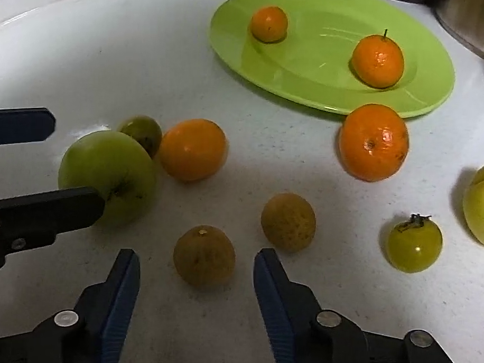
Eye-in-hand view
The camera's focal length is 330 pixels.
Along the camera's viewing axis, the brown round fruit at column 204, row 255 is 14 centimeters out.
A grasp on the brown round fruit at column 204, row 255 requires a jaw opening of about 3 centimeters.
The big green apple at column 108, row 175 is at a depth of 15 centimeters.
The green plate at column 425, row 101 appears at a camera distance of 18 centimeters.
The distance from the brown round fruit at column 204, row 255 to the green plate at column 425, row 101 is 18 centimeters.
